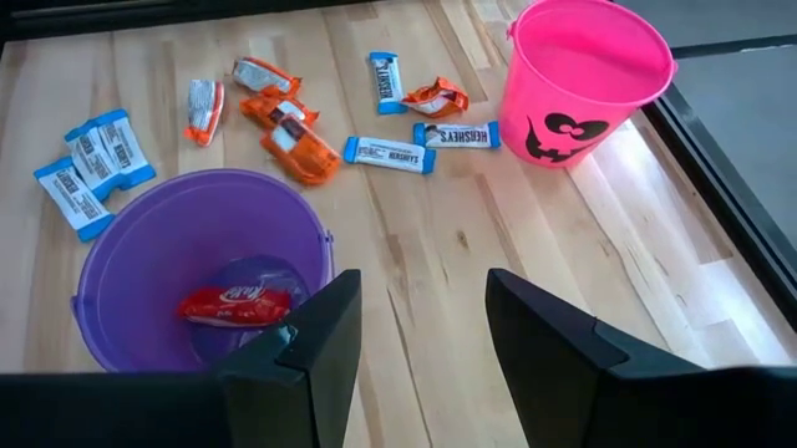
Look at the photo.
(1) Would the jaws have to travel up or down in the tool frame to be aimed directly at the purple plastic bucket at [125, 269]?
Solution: down
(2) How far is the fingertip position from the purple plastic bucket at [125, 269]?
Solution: 24.7 centimetres
